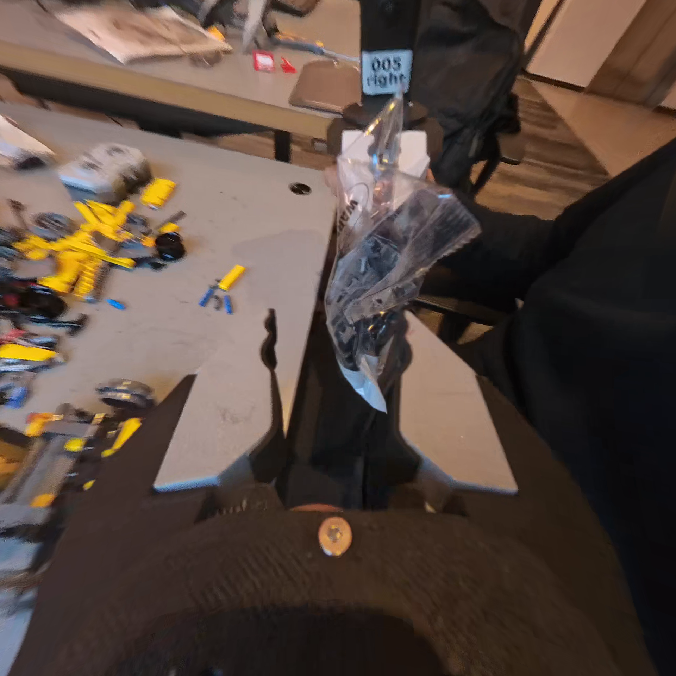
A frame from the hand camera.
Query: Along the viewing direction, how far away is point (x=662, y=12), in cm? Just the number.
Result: 374.7
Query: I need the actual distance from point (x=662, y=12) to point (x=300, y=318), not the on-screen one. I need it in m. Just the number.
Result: 6.982
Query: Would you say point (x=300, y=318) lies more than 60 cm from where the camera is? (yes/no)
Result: No.
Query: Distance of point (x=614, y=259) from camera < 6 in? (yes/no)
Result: No.
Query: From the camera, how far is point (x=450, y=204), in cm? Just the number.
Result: 11.7
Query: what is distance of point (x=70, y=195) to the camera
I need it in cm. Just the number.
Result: 37.0
